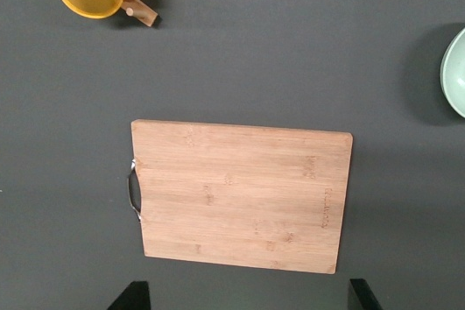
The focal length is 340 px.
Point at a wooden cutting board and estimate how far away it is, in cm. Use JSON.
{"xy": [243, 195], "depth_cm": 53.1}
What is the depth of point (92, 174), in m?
0.55
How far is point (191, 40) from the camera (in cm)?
47.2
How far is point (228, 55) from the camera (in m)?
0.47
